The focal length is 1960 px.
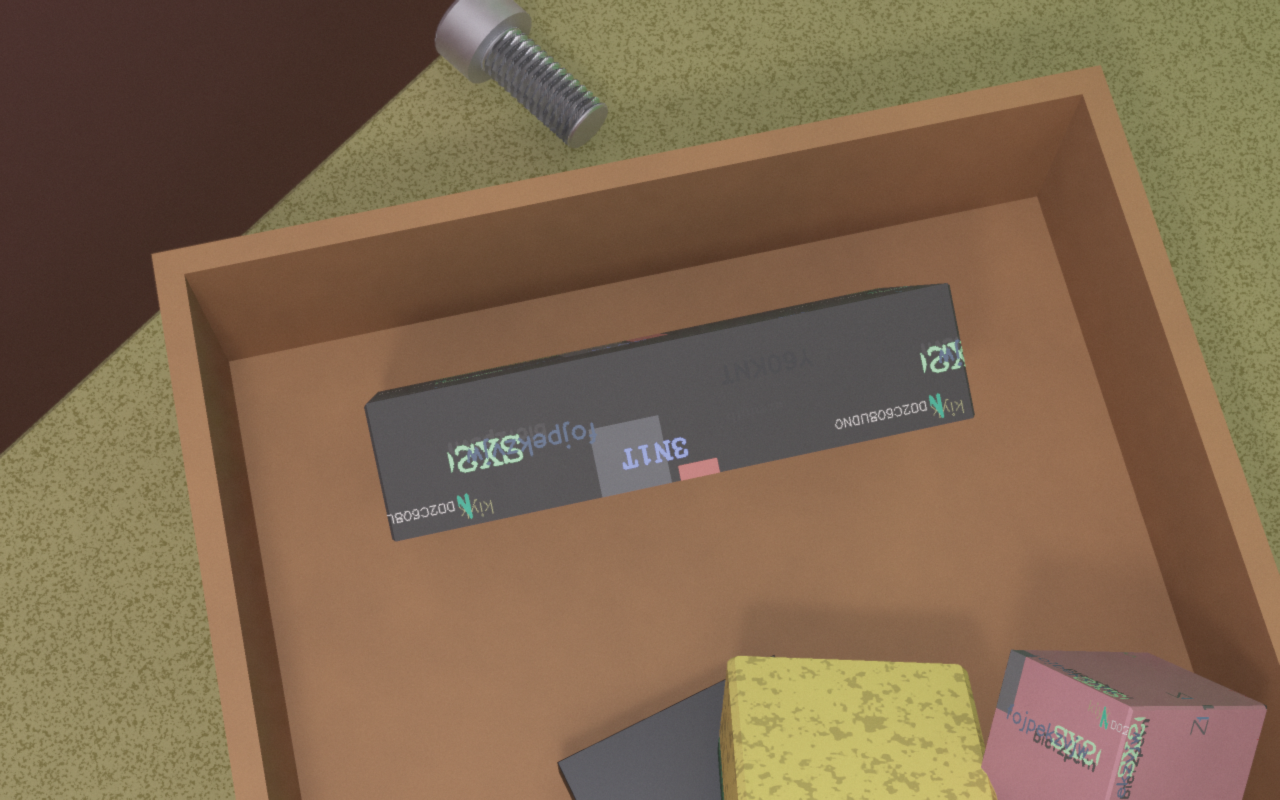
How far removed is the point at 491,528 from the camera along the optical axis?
2.095ft

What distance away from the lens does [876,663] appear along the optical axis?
22.61 inches

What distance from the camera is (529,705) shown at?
61.9cm

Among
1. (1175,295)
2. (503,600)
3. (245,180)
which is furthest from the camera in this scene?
(245,180)

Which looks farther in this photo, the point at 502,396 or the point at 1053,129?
the point at 1053,129

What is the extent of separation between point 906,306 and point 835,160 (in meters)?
0.077

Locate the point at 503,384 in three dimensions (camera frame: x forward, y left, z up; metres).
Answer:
(0.551, 0.038, 0.004)

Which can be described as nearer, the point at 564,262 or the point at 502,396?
the point at 502,396

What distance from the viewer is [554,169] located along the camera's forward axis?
27.06 inches

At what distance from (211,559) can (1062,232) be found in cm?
30.2

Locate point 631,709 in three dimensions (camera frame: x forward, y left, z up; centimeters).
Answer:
(61.8, 0.3, -9.7)

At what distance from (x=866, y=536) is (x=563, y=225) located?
0.141 m

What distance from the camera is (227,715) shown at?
544 millimetres

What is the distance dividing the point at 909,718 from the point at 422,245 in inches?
8.13

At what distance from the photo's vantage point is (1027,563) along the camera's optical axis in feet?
2.087

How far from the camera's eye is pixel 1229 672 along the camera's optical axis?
0.592 metres

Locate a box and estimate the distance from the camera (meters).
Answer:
(667,407), 0.556 meters

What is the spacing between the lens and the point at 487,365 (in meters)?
0.658
